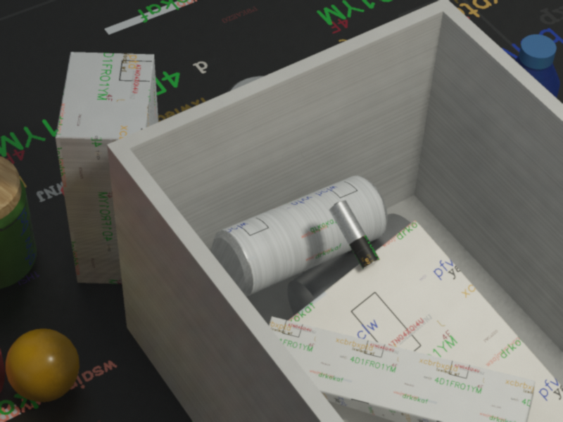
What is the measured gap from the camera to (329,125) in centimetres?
103.5

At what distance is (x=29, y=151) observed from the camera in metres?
1.21

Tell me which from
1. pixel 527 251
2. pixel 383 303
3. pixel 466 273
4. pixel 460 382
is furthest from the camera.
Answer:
pixel 466 273

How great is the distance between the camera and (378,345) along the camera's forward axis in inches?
35.44

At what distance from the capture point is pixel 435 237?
1.15 meters

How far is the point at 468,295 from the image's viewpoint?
0.95m

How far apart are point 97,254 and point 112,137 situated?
0.14 meters

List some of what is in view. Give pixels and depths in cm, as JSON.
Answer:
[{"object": "battery", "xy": [354, 234], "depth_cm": 93.8}, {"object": "box", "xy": [82, 137], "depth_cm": 97.7}]

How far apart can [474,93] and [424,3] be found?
354 mm

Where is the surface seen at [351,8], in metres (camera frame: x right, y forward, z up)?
(0.072, 1.352, 0.209)

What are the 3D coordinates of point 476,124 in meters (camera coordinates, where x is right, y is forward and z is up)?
(0.156, 1.045, 0.069)

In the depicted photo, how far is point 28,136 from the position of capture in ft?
4.01

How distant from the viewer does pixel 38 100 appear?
125.4cm

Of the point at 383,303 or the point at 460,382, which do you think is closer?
the point at 460,382

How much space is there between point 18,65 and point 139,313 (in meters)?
0.37

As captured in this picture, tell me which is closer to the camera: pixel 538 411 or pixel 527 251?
pixel 538 411

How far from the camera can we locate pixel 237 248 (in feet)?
3.15

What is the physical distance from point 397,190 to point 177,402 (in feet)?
0.92
